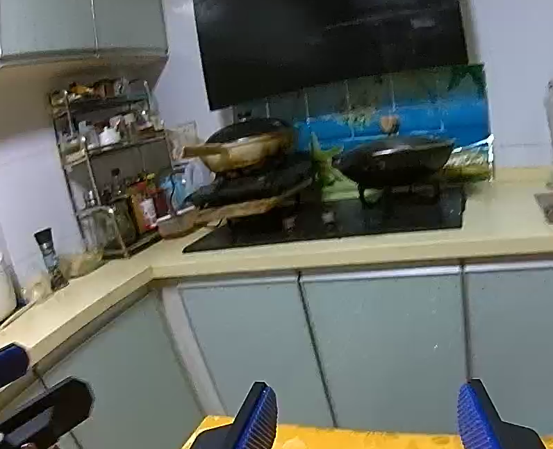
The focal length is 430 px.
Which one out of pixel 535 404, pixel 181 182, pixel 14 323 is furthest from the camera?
pixel 181 182

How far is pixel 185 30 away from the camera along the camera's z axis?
153.6 centimetres

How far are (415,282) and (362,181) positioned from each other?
1.052ft

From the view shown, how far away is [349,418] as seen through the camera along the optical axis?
1.035 metres

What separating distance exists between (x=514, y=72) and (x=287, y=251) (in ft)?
2.891

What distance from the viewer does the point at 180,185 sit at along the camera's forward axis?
5.076ft

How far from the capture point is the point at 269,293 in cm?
101.3

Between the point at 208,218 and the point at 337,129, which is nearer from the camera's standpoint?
the point at 208,218

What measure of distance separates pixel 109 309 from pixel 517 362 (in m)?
0.982

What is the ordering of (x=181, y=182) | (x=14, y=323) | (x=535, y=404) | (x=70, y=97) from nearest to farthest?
(x=535, y=404) → (x=14, y=323) → (x=70, y=97) → (x=181, y=182)

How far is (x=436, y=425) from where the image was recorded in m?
0.930

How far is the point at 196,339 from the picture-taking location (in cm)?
117.3

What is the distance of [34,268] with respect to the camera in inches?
46.85

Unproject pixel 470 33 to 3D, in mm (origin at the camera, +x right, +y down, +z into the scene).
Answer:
(559, -616, 1136)

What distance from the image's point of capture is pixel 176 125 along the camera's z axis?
166.0 centimetres

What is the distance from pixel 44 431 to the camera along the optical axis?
0.409 ft

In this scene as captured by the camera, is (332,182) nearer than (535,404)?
No

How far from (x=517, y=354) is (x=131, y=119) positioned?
1.434 meters

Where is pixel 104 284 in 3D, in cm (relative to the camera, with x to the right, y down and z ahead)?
(-46.7, 14.4, 107.8)

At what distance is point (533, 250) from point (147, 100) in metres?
1.427

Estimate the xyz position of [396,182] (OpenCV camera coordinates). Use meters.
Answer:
(0.296, -0.108, 1.043)

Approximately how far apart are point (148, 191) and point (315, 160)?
0.605 meters
